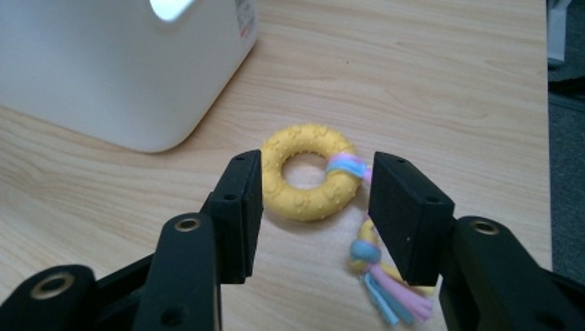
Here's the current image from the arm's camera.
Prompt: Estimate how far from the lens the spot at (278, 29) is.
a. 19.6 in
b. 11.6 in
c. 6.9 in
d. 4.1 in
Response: b

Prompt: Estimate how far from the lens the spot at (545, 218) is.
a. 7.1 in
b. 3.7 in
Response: a

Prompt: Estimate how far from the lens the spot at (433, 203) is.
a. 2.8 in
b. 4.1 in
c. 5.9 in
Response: a

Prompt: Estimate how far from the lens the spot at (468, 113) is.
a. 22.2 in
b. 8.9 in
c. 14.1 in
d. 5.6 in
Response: b

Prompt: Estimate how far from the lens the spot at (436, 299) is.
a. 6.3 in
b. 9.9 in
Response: a

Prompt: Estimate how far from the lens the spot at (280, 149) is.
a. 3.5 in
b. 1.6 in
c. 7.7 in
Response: c

